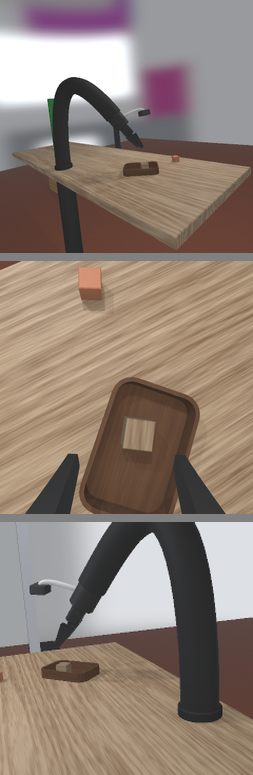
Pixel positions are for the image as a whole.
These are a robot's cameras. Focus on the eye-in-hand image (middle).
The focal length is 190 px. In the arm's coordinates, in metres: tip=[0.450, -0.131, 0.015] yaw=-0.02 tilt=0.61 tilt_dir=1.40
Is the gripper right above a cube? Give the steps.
Cube: pixel (137, 434)
Going straight down, the gripper lands at: (118, 436)
Error right in the picture ≈ 0.019 m
Error up in the picture ≈ 0.007 m
Picture right, in the arm's axes = (cos(yaw), sin(yaw)) = (cos(-0.02), sin(-0.02)) = (1.000, -0.020)
Picture up, in the arm's axes = (-sin(yaw), cos(yaw)) = (0.020, 1.000)
Move = error right * picture right + error up * picture up = 0.019 * (1.000, -0.020) + 0.007 * (0.020, 1.000) = (0.019, 0.007) m
Goal = tip + move = (0.450, -0.131) + (0.019, 0.007) = (0.469, -0.124) m
Distance to move = sqrt(0.019^2 + 0.007^2) = 0.02025 m
Lined up (within 0.02 m)? 0.02025 >= 0.02, so no
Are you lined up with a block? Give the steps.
Block: pixel (90, 283)
Going straight down, the gripper lands at: (118, 436)
Error right in the picture ≈ -0.036 m
Error up in the picture ≈ 0.175 m
Picture right, in the arm's axes = (cos(yaw), sin(yaw)) = (cos(-0.02), sin(-0.02)) = (1.000, -0.020)
Picture up, in the arm's axes = (-sin(yaw), cos(yaw)) = (0.020, 1.000)
Move = error right * picture right + error up * picture up = -0.036 * (1.000, -0.020) + 0.175 * (0.020, 1.000) = (-0.033, 0.176) m
Goal = tip + move = (0.450, -0.131) + (-0.033, 0.176) = (0.417, 0.045) m
Distance to move = sqrt((-0.033)^2 + 0.176^2) = 0.179 m
Lined up (within 0.02 m)? 0.179 >= 0.02, so no
